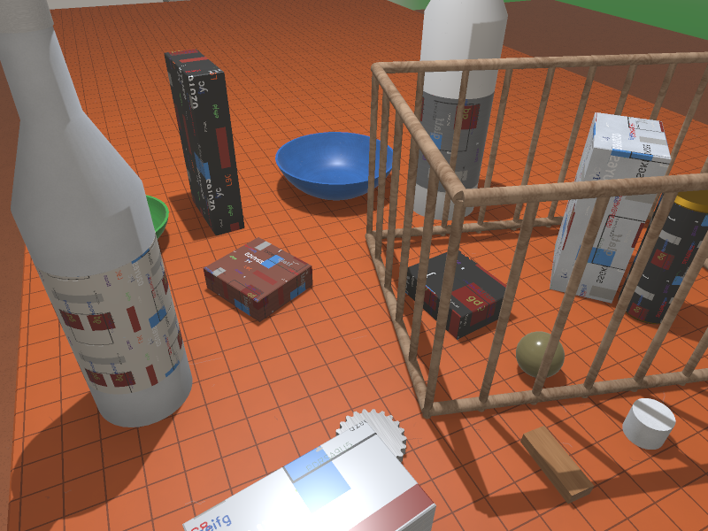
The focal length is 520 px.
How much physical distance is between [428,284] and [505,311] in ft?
0.51

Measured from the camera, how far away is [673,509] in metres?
0.36

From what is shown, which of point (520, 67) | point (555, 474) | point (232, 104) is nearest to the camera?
point (555, 474)

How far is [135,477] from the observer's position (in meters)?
0.37

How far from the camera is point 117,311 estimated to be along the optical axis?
340 mm

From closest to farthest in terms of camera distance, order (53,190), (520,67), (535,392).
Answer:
(53,190) → (535,392) → (520,67)

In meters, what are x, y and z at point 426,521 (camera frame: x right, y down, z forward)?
(0.041, 0.144, 0.292)

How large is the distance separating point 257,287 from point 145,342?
0.498 feet

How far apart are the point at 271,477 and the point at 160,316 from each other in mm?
143

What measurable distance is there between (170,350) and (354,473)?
0.573 ft

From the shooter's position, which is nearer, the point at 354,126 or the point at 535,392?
the point at 535,392

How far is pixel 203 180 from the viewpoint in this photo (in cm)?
58.9

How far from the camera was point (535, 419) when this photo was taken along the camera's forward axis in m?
0.42

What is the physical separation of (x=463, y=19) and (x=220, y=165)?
0.29 meters

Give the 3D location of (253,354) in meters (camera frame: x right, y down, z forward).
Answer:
(-0.091, 0.081, 0.471)

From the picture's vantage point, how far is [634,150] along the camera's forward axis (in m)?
0.45

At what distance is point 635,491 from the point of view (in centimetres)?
37.1

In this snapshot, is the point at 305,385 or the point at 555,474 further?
the point at 305,385

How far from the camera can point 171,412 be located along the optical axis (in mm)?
417

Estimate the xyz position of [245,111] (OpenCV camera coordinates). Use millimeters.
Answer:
(-197, -279, 947)

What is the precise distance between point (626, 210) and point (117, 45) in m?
1.27

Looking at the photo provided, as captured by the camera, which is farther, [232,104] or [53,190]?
[232,104]

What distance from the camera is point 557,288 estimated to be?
0.55 meters
